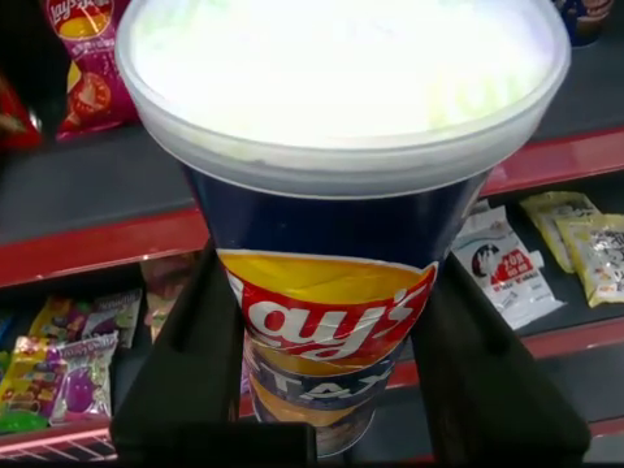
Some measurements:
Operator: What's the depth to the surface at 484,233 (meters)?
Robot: Approximately 0.802 meters.
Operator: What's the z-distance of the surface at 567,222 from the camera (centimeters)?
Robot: Approximately 83.6 centimeters.
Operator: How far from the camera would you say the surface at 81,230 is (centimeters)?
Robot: Approximately 37.9 centimeters.
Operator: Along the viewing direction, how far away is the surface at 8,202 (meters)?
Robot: Approximately 0.424 meters.
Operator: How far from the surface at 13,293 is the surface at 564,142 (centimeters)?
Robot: Approximately 96.5 centimeters.
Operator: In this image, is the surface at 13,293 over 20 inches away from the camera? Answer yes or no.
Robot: Yes.
